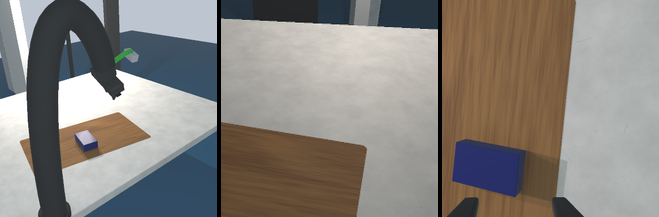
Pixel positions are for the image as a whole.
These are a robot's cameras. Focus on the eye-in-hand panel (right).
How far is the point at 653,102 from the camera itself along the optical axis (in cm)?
34.1

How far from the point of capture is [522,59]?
372 mm

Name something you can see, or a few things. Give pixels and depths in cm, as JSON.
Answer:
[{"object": "block", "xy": [489, 166], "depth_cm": 35.6}]

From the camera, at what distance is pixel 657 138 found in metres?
0.34

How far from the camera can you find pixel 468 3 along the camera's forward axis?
0.38 m

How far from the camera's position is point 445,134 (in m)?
0.40

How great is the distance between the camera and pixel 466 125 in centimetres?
39.5

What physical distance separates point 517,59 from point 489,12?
0.279 feet

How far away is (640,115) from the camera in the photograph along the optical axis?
13.58 inches

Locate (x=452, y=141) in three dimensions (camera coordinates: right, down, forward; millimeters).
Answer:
(-156, 53, 401)

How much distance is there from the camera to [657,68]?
13.32 inches

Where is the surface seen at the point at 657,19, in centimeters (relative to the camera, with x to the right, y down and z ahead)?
(13.0, -11.0, 33.5)
